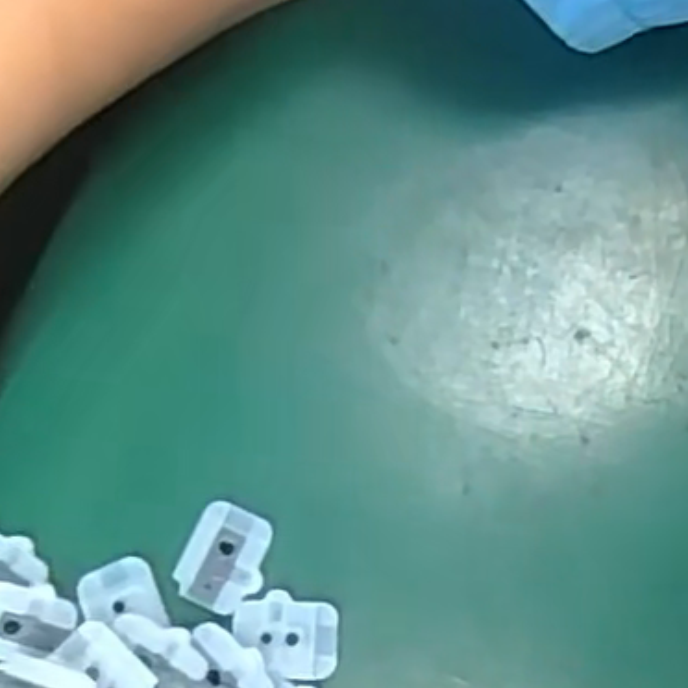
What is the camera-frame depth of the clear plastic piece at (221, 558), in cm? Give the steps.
Edges: (250, 511), (200, 610)
Actual size across the view ≈ 2.3 cm
Size in pixels = √((250 − 200)² + (610 − 511)²) = 111 px
Focal length ≈ 1110 px
Depth = focal length × actual size / size in pixels = 1110 × 2.3 / 111 = 23.0 cm
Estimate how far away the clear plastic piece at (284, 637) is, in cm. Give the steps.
Edges: (230, 625), (339, 625)
Actual size across the view ≈ 2.2 cm
Size in pixels = 339 − 230 = 109 px
Depth = focal length × actual size / size in pixels = 1110 × 2.2 / 109 = 22.4 cm
